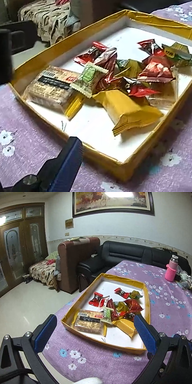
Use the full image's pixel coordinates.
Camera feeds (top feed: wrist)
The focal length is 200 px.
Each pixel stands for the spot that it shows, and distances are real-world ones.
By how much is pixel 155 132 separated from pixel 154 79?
0.284ft

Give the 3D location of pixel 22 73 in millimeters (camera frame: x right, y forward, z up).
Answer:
(-119, 304, 35)

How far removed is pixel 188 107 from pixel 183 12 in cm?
38.6

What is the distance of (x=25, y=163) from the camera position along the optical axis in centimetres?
21.2

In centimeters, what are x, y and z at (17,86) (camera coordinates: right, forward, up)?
(-12.7, 30.3, 1.4)

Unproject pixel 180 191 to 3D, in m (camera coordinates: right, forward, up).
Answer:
(0.077, 0.164, -0.094)

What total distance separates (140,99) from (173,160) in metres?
0.081

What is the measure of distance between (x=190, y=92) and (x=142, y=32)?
0.692 feet

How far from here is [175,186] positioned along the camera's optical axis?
170 mm

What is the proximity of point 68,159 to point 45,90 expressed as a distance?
0.194m

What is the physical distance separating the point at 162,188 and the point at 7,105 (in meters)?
0.250

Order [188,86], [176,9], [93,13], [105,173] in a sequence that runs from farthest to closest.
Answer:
[93,13] → [176,9] → [188,86] → [105,173]

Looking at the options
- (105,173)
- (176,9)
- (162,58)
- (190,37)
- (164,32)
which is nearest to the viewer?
(105,173)

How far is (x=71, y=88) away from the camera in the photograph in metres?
0.275

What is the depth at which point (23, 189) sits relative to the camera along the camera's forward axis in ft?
0.249

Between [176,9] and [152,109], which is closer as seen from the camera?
[152,109]

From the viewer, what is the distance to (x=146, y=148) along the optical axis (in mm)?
185

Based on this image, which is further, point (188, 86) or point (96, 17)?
point (96, 17)

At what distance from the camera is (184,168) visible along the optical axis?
7.18 inches

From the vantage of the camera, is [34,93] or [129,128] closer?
[129,128]

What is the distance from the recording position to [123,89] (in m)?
0.244

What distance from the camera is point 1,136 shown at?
24.6cm

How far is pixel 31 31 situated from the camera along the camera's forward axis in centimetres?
11.7
